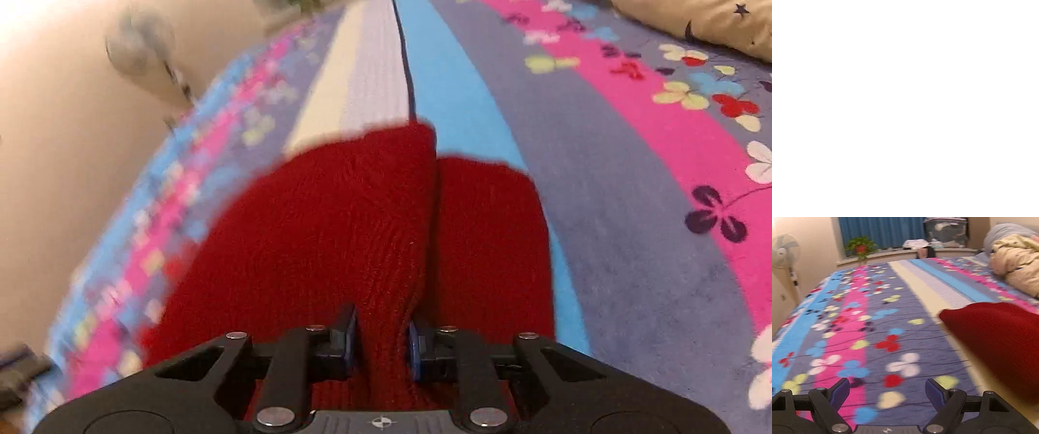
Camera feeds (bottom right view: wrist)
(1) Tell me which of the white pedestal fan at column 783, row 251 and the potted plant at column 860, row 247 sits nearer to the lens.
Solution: the white pedestal fan
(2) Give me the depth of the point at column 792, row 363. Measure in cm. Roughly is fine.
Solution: 34cm
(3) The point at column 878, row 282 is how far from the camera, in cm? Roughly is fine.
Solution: 90cm
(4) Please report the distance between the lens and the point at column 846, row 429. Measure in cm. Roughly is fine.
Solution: 5cm
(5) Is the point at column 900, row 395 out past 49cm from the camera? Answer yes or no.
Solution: no
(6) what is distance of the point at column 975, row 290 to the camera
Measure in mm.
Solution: 692mm
